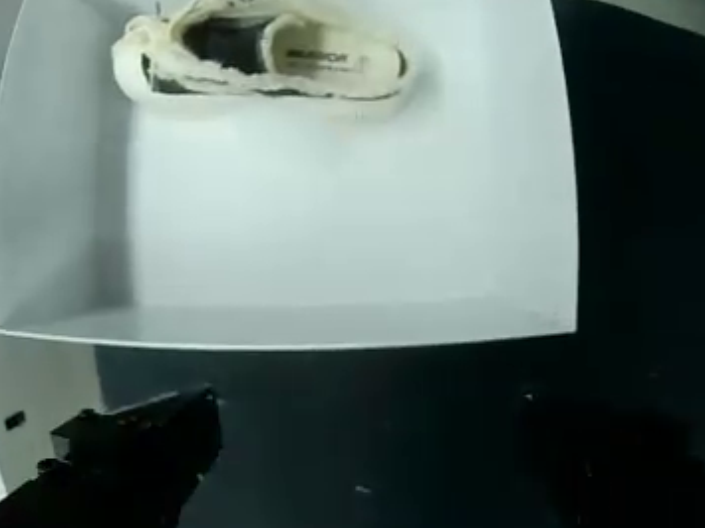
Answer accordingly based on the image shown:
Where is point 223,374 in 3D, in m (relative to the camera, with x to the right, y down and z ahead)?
(-0.115, 0.098, 0.353)

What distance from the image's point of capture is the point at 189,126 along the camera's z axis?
13.50 inches

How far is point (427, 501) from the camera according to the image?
35.4 centimetres

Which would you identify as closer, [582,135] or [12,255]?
[12,255]

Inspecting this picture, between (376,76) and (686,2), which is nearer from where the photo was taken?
(376,76)

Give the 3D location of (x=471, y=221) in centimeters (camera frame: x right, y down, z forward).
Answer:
(9.9, -3.5, 34.0)

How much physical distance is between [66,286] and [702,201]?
632 millimetres

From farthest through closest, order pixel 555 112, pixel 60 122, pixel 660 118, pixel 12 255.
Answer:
pixel 660 118 → pixel 60 122 → pixel 12 255 → pixel 555 112

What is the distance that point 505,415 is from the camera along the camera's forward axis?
1.143 ft

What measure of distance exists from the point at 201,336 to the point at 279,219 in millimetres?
142

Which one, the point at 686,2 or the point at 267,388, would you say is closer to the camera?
the point at 267,388

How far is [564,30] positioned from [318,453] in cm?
47.0

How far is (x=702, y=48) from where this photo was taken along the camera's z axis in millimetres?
323

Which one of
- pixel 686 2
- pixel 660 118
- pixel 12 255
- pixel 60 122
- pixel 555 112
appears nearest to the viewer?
pixel 555 112

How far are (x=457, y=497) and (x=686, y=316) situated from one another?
302 mm

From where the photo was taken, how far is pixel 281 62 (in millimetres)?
300

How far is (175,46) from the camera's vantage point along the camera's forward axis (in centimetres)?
26.2

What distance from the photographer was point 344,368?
1.148 feet

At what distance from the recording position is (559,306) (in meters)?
0.220

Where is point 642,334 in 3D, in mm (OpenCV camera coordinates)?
(286, 73, 341)

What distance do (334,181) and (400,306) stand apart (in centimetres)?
11.5

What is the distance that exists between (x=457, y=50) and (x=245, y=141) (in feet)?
0.670

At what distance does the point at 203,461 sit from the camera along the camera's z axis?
0.095 metres
